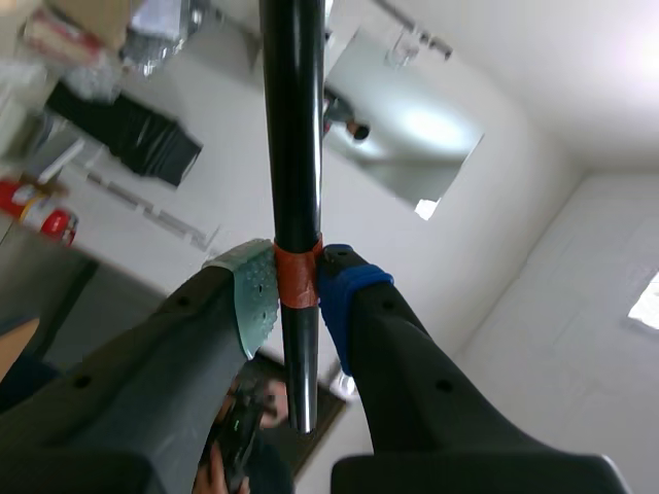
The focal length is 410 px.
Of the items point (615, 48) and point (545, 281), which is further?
point (545, 281)

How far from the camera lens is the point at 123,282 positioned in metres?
3.713

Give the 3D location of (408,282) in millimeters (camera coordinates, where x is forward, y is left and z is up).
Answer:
(2413, -433, -226)

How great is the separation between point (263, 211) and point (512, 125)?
1.509m

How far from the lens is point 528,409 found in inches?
75.50

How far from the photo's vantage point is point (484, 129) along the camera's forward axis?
229.7 centimetres

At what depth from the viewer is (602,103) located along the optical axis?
1.821 m

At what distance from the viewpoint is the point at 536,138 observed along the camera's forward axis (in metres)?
2.355

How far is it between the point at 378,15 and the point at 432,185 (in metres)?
0.947

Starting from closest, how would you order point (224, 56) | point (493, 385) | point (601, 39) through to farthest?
point (601, 39)
point (224, 56)
point (493, 385)

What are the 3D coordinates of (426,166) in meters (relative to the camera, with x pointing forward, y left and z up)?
(2.293, -0.518, 0.447)

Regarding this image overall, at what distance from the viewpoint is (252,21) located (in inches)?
70.60

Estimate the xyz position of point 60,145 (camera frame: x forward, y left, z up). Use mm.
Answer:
(1671, 1158, 417)

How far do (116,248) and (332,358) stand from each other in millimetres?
1341

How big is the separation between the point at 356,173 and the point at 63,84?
141.6 cm

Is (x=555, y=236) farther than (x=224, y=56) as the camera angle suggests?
Yes

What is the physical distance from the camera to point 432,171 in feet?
7.558

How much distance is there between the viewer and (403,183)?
7.521 feet

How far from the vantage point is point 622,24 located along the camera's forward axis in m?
1.386

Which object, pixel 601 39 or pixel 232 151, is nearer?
pixel 601 39

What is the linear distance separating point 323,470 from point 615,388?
1764 mm

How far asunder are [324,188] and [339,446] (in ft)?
5.364

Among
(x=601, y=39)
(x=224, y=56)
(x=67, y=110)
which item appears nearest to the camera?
(x=601, y=39)
